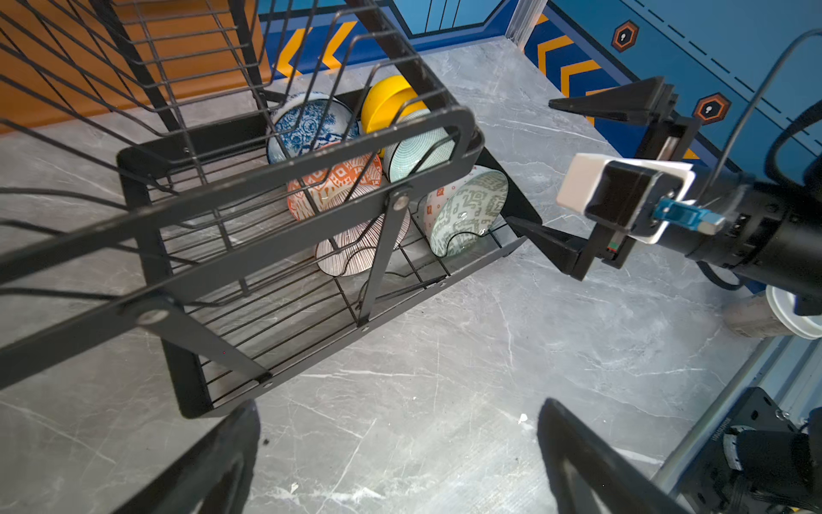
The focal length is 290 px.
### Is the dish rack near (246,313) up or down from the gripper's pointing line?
Down.

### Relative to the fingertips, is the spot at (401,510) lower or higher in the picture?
Lower.

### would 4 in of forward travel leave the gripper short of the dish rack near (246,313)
Yes.

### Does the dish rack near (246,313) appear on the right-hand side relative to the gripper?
No.

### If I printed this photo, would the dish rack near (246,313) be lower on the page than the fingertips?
No.

